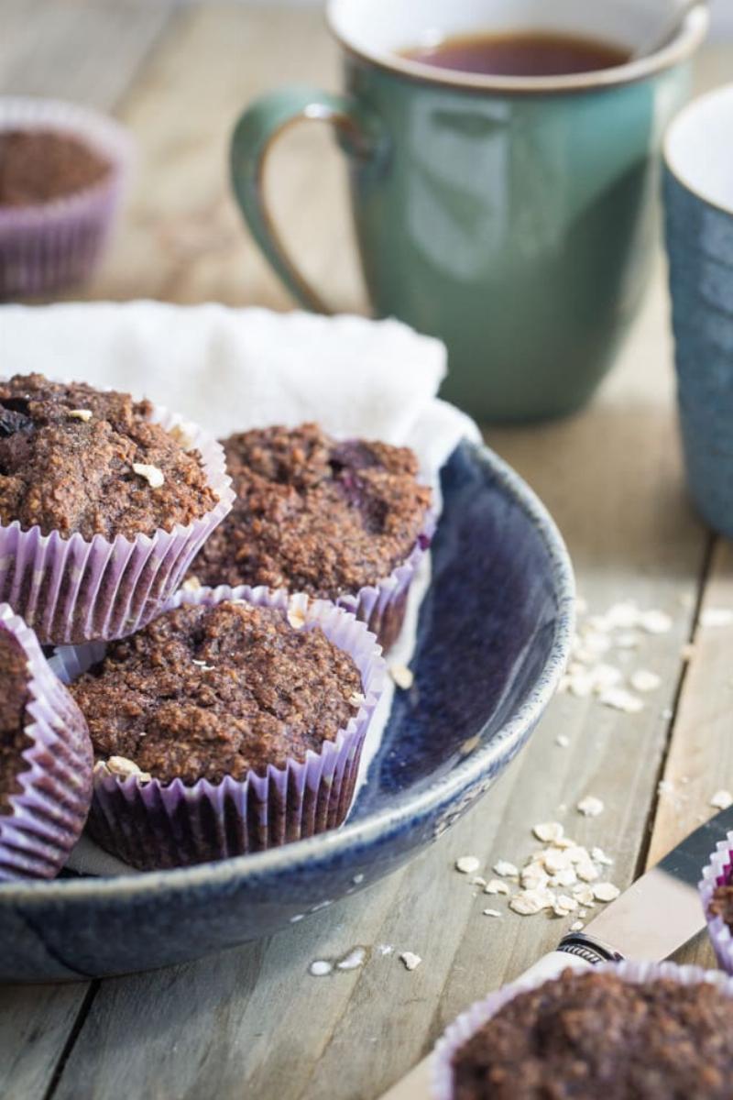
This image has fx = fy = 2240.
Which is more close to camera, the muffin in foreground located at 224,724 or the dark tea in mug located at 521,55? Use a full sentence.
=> The muffin in foreground located at 224,724 and the dark tea in mug located at 521,55 differ in depth, and the closer of them is the muffin in foreground.
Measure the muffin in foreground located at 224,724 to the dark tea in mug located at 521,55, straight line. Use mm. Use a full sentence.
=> A straight line from the muffin in foreground located at 224,724 to the dark tea in mug located at 521,55 would be 275mm long.
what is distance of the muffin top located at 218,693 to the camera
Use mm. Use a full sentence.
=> The z-distance from the camera to the muffin top located at 218,693 is 473mm.
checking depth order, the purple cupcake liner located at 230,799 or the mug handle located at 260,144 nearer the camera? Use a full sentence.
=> Of the purple cupcake liner located at 230,799 and the mug handle located at 260,144, nearest the camera position is the purple cupcake liner.
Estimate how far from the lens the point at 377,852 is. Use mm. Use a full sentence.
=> From where the picture was taken, the point at 377,852 is about 430mm away.
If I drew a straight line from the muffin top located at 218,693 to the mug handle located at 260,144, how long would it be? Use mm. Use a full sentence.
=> The distance from the muffin top located at 218,693 to the mug handle located at 260,144 is 226mm.
